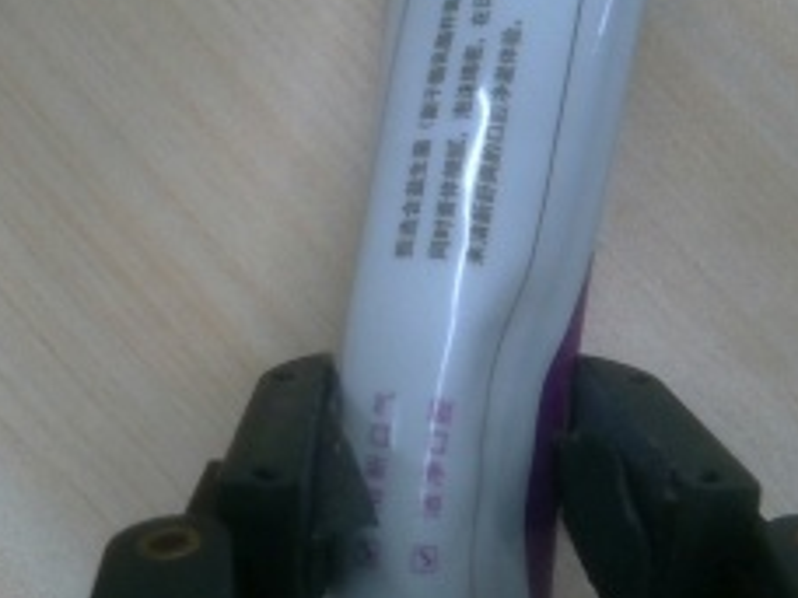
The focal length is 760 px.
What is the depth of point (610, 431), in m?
0.081
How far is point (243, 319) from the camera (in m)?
0.120
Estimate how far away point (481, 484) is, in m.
0.076
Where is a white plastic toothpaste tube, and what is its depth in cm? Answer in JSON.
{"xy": [512, 29], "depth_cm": 7.7}
